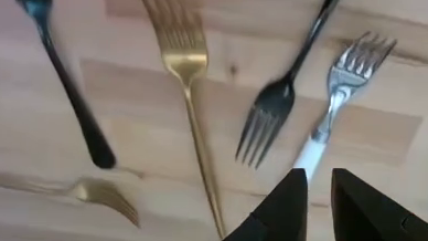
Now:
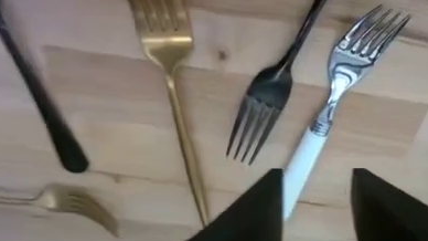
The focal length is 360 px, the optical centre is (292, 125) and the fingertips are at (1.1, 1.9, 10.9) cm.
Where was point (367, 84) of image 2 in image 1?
[363, 98]
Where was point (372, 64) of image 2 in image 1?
[367, 81]
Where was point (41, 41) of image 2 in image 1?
[79, 55]
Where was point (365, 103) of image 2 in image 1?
[362, 115]
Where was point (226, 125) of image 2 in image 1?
[236, 131]
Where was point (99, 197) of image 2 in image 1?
[124, 191]
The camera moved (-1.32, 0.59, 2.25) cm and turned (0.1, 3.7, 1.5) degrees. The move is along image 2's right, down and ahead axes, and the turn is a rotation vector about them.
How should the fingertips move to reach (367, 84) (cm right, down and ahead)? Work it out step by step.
Same point in image 1: (363, 98)
Lens distortion: small
With the camera's turn undone = (363, 98) rotated by (-0.1, -3.7, -1.5) degrees = (338, 97)
Disparity in x = 338 - 367 = -29 px
Pixels from centre = 338 - 292 = 46 px
Depth = (focal length × move right - pixels from centre × move ahead) / disparity = (360 × (-1.32) - 46 × 2.25) / (-29) = (-475.2 - 103.5) / (-29) = -578.7 / (-29) = 20.0 cm
Right of the camera = (x - centre x) × depth / focal length = (367 - 292) × 20.0 / 360 = 4.2 cm
Down from the camera = (y - centre y) × depth / focal length = (84 - 125) × 20.0 / 360 = -2.3 cm
From the fingertips = (right, down, depth) - fingertips = (4.2, -2.3, 20.0) - (1.1, 1.9, 10.9) = (3.1, -4.2, 9.1) cm
Would closing now pinch that exact spot? no
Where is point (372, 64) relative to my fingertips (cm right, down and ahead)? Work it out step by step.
Same point in image 1: (367, 81)
Lens distortion: small
With the camera's turn undone = (367, 81) rotated by (-0.1, -3.7, -1.5) degrees = (342, 80)
Disparity in x = 342 - 372 = -30 px
Pixels from centre = 342 - 292 = 50 px
Depth = (focal length × move right - pixels from centre × move ahead) / disparity = (360 × (-1.32) - 50 × 2.25) / (-30) = (-475.2 - 112.5) / (-30) = -587.7 / (-30) = 19.6 cm
Right of the camera = (x - centre x) × depth / focal length = (372 - 292) × 19.6 / 360 = 4.4 cm
Down from the camera = (y - centre y) × depth / focal length = (64 - 125) × 19.6 / 360 = -3.3 cm
From the fingertips = (right, down, depth) - fingertips = (4.4, -3.3, 19.6) - (1.1, 1.9, 10.9) = (3.3, -5.2, 8.7) cm
Would closing now pinch that exact spot? no
